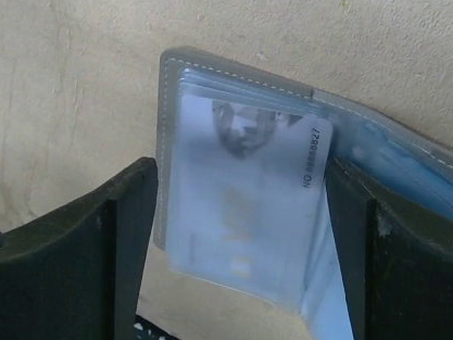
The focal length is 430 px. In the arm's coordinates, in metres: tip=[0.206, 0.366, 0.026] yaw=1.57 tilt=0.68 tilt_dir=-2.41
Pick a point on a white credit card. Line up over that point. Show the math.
White credit card: at (249, 163)
Where the gripper would land: (252, 156)
Error right in the picture ≈ -0.001 m
Error up in the picture ≈ -0.004 m
Picture right, in the arm's axes = (cos(yaw), sin(yaw)) = (cos(1.57), sin(1.57)) = (0.001, 1.000)
Picture up, in the arm's axes = (-sin(yaw), cos(yaw)) = (-1.000, 0.001)
Move = error right * picture right + error up * picture up = -0.001 * (0.001, 1.000) + (-0.004) * (-1.000, 0.001) = (0.004, -0.001) m
New position = tip + move = (0.206, 0.366) + (0.004, -0.001) = (0.210, 0.365) m
Length of the move = sqrt(0.004^2 + (-0.001)^2) = 0.004 m
Already lined up (within 0.02 m)? 0.004 < 0.02, so yes
